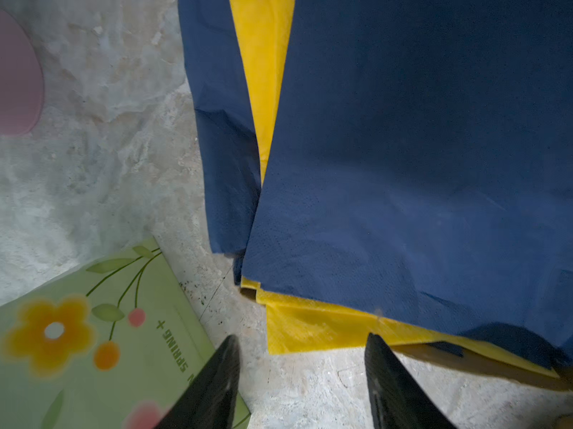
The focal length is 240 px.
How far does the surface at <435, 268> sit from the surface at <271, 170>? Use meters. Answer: About 0.113 meters, straight-line.
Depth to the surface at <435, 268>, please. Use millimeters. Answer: The camera is 142 millimeters from the surface at <435, 268>.
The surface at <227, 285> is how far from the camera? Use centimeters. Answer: I'd say 23.6 centimeters.
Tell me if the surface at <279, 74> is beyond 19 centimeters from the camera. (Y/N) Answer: N
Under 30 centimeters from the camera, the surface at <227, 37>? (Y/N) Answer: Y
